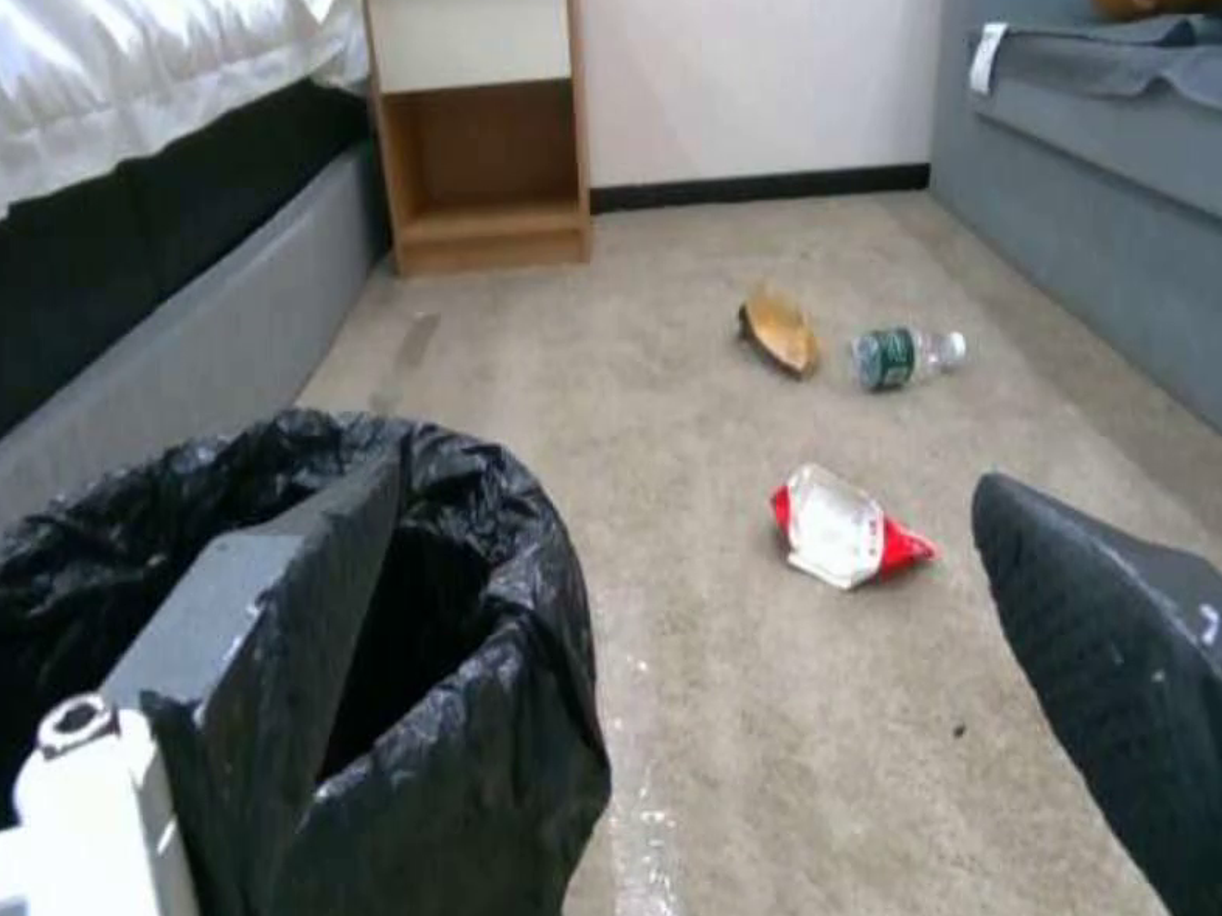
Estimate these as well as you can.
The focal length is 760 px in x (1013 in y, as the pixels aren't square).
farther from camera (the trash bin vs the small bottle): The small bottle
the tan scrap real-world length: 15.5 centimetres
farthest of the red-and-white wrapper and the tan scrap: The tan scrap
